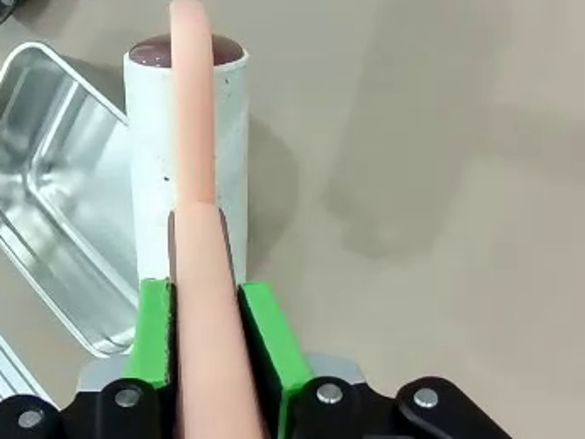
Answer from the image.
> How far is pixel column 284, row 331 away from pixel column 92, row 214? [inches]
11.8 inches
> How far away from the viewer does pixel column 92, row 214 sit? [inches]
15.7 inches
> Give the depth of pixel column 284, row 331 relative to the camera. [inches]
5.2 inches
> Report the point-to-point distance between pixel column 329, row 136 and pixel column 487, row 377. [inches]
5.9 inches
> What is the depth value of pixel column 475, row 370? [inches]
11.8 inches
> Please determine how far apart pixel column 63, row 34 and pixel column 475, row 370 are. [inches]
13.6 inches
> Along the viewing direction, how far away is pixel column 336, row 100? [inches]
12.6 inches
